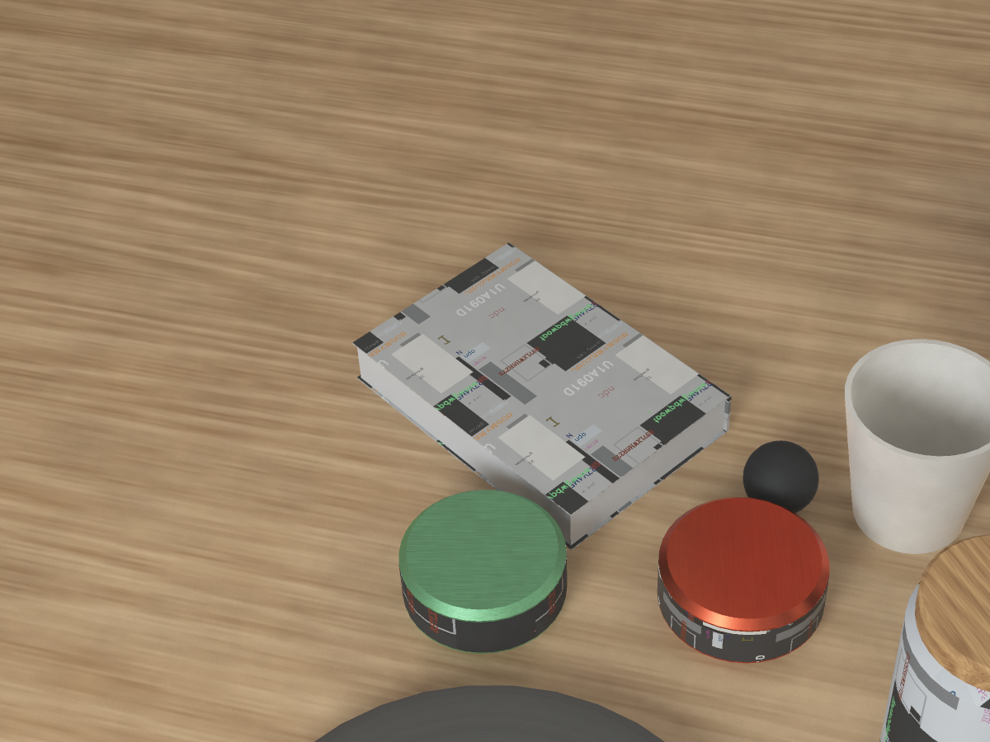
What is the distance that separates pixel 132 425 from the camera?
103.2 centimetres

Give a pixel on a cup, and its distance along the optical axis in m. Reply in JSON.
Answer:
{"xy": [923, 419], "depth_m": 0.959}

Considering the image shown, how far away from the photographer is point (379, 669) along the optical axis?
90.7 centimetres

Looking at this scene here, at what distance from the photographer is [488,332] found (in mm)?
1032

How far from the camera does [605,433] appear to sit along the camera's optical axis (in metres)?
0.974

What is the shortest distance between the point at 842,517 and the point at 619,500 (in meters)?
0.119

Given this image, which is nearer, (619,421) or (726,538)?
(726,538)

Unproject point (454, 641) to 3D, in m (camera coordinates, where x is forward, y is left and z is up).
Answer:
(0.904, 0.020, -0.135)

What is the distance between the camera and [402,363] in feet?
3.337

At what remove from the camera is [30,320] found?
1097 millimetres

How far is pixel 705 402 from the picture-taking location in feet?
3.237

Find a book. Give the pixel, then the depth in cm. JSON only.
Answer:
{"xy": [543, 391], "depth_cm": 99.8}

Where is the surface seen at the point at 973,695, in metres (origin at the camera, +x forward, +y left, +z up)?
(0.732, -0.193, -0.131)

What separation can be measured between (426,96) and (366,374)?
0.275m

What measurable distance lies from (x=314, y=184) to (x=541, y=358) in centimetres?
24.4

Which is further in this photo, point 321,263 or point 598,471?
point 321,263

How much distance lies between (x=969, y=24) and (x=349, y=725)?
708 mm

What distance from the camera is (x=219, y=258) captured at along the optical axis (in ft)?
3.707

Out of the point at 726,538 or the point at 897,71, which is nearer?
the point at 726,538
